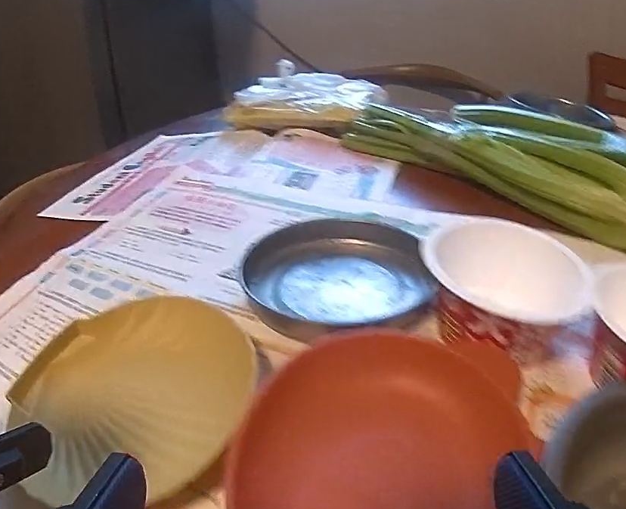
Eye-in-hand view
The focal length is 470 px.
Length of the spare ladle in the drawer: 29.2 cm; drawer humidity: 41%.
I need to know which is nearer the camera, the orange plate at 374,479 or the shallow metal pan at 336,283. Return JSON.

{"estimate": "orange plate"}

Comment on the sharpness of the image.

The image is somewhat soft and blurry, so most of the small print on the papers can't be read.

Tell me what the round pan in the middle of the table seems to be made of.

Dark grey metal

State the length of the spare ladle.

29.2 cm

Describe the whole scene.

A wooden table is partly covered with printed paper sheets and holds several dishes, including a yellow one with ridges, an orange one, a round metal pan and white bowls with red patterned outsides. Behind them are long green stalks in clear plastic and another plastic-wrapped item. Dark gripper parts show along the bottom edge.

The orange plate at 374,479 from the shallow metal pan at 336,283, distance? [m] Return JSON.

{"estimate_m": 0.164}

